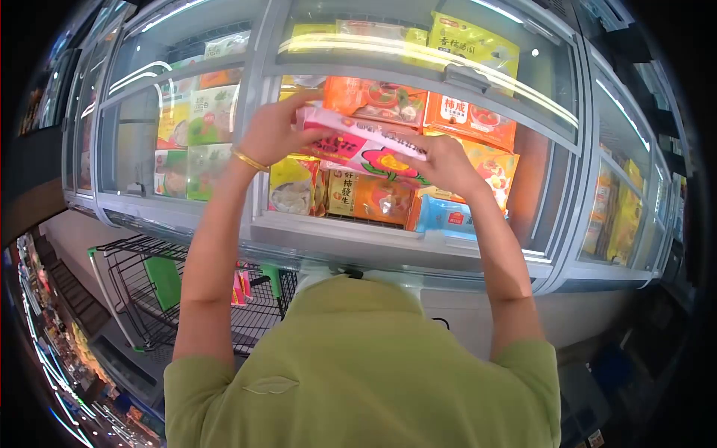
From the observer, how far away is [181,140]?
2.069 ft

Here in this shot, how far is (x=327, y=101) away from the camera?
52.5 centimetres

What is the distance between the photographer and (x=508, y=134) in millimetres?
490

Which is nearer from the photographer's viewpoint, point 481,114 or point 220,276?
point 220,276

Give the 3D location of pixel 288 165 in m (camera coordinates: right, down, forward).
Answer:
(-0.177, -0.167, 0.569)

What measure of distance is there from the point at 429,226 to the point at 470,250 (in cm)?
15.4

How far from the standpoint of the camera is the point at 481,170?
519mm

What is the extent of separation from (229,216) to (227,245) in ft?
0.123

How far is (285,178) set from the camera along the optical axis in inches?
23.03

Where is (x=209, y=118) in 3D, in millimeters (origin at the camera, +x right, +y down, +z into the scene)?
(-471, -354, 562)

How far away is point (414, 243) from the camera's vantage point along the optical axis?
409 millimetres

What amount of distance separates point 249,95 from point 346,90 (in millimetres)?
286

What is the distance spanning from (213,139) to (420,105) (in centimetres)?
63.0

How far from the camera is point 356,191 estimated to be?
28.67 inches

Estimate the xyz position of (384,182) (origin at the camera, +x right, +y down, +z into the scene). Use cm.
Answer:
(9.3, -14.6, 71.6)

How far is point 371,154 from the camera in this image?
13.81 inches

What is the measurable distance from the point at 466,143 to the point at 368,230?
1.126 ft

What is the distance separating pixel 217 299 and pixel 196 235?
3.26 inches

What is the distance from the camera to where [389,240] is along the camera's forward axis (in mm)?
407
